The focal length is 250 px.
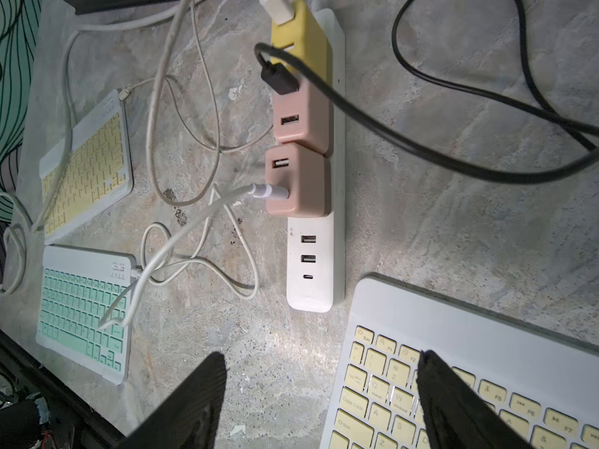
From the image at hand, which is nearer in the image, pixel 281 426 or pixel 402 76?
pixel 402 76

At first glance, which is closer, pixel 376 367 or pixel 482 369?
pixel 482 369

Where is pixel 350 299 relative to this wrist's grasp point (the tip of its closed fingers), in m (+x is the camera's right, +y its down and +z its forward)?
(0.035, 0.007, 0.105)

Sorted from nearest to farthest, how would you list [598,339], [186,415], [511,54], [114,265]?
[186,415]
[598,339]
[511,54]
[114,265]

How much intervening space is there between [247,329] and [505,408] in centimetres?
20.4

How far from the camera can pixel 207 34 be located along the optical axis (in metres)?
0.30

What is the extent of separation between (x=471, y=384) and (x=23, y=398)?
64.2 cm

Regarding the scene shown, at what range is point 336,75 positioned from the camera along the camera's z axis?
192mm

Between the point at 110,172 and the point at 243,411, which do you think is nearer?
the point at 243,411

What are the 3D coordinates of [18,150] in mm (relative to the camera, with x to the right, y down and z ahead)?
(-585, -144, 572)

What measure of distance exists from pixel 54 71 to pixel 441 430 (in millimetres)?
723

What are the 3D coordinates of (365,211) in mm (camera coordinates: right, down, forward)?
(54, -10, 198)

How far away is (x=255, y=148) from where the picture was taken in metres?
0.25

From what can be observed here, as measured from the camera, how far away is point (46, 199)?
0.46 m

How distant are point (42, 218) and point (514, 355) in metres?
0.67

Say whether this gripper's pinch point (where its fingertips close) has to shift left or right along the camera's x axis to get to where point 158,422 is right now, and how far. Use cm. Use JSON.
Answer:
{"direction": "left", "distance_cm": 4.3}

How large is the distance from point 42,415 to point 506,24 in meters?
0.69

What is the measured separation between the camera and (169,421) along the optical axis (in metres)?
0.07

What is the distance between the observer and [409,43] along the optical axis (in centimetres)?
18.7

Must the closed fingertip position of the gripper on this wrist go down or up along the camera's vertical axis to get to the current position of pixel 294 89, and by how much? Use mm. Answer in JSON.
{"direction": "up", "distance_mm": 126}

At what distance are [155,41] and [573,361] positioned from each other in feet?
1.67

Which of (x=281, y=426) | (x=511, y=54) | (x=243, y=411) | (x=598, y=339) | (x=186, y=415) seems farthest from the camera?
(x=243, y=411)

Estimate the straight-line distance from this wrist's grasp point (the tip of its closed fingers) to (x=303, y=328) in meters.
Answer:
0.13

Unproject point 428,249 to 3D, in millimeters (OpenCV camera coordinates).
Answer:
(93, 17, 175)

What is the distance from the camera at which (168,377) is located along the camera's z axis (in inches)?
11.75

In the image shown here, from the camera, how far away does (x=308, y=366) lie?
216mm

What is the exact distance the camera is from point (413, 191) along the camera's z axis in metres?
0.18
